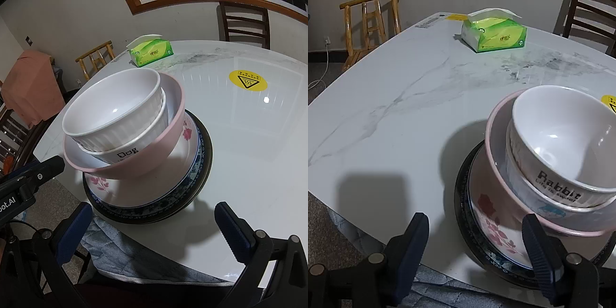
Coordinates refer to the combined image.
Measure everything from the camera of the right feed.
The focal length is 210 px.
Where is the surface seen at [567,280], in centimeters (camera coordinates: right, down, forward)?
(3.8, 4.6, 6.0)

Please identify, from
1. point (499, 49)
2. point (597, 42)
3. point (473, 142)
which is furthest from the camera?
point (597, 42)

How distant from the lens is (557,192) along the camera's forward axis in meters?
0.12

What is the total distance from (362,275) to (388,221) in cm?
17.2

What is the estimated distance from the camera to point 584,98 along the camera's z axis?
176 mm

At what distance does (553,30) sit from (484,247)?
48.84 inches

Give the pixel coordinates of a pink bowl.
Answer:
(496,177)

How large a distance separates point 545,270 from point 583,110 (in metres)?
0.17

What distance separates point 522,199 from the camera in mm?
147

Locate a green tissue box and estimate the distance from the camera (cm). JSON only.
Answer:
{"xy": [496, 34], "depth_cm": 41.9}

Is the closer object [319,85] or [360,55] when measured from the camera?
[360,55]

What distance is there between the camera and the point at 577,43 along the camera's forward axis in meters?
0.54

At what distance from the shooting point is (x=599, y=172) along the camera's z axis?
0.543ft

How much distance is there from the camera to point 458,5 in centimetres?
105.5

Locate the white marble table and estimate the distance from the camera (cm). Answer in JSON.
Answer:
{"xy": [375, 129], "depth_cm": 30.7}

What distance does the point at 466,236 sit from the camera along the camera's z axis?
7.21 inches

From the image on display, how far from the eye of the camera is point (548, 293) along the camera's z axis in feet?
0.20

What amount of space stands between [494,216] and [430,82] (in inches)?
10.90

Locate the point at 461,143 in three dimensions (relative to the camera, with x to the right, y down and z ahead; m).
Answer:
(-0.001, -0.015, 0.289)

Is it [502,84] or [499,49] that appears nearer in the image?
[502,84]

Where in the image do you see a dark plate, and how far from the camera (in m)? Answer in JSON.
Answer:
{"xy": [461, 198], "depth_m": 0.201}
